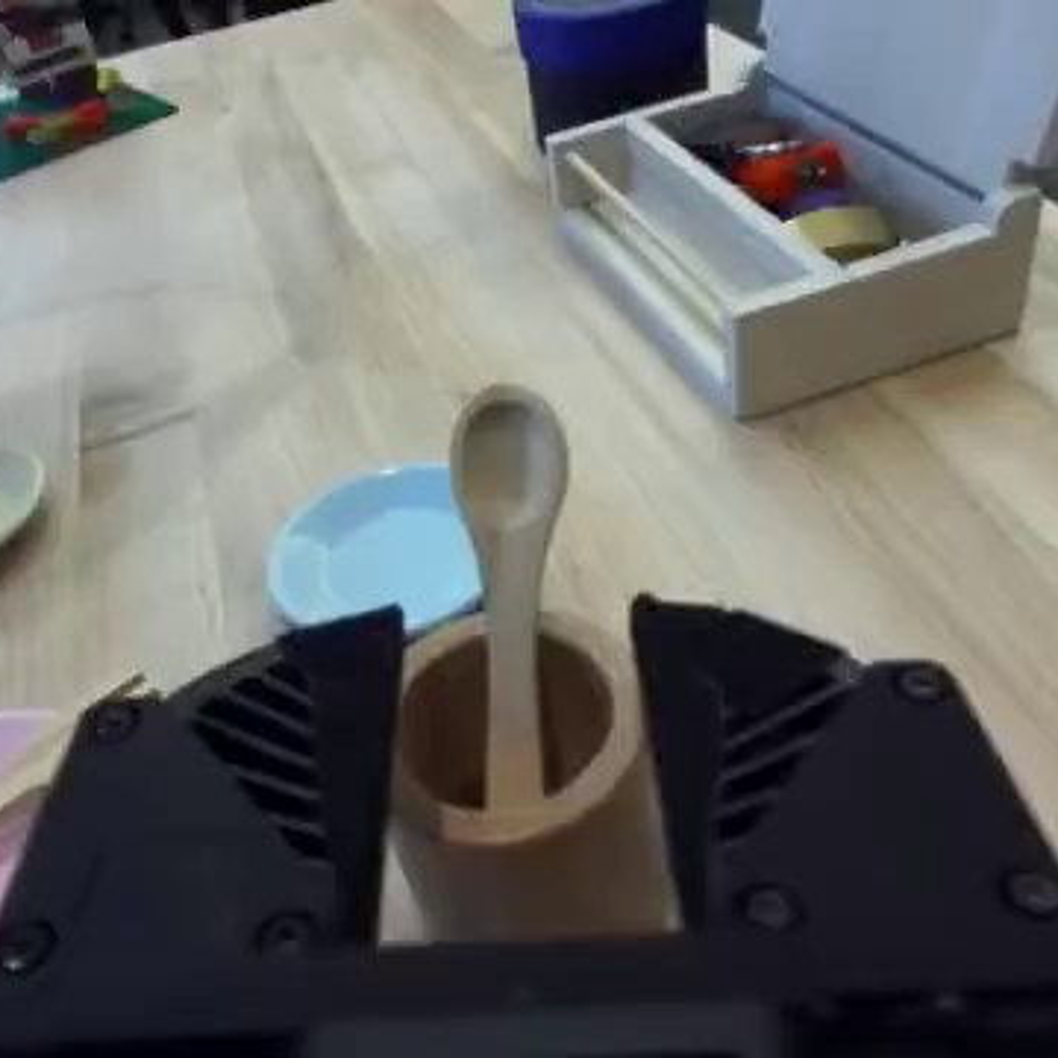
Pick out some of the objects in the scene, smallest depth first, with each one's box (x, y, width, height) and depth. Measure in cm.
- wooden cup: [394, 614, 279, 326], 19.6 cm
- wooden spoon: [453, 385, 117, 426], 22.7 cm
- blue plate: [267, 464, 212, 171], 34.3 cm
- yellow tape roll: [788, 206, 108, 58], 39.5 cm
- dark blue container: [514, 0, 194, 144], 51.4 cm

